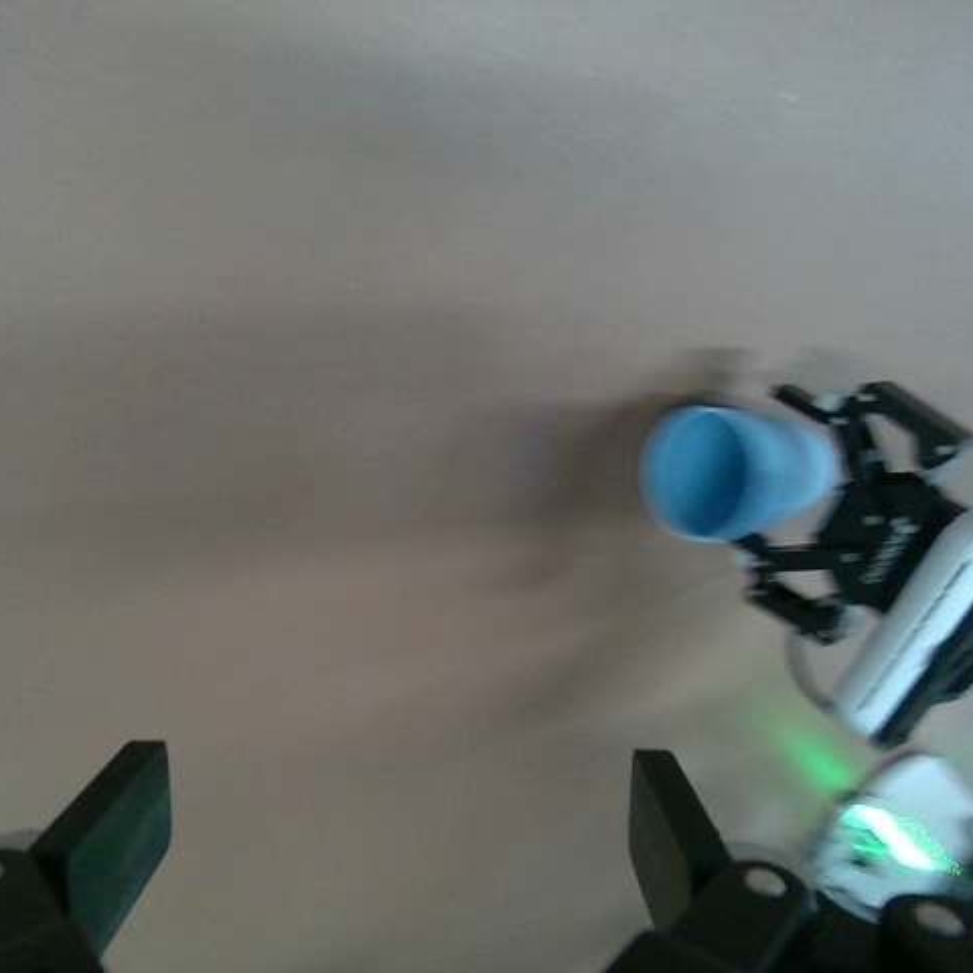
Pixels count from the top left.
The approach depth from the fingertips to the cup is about 29.5 cm.
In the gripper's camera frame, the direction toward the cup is up.
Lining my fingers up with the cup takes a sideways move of 16.8 cm right.
